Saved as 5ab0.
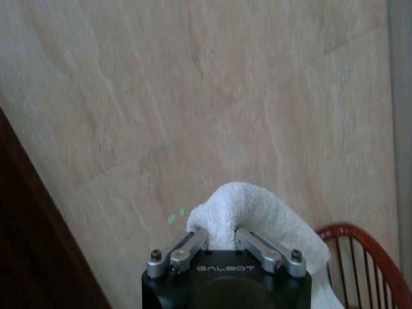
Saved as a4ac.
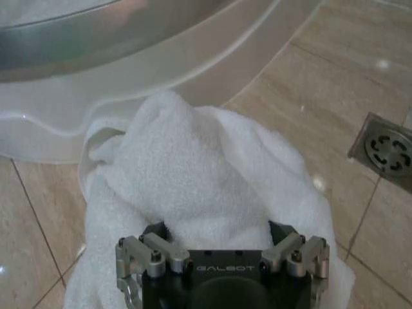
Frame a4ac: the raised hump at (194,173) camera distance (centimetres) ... 17.7
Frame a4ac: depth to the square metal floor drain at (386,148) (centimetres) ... 34.9
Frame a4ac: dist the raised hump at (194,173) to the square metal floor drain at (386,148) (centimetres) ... 35.8
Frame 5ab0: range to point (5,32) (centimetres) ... 26.0
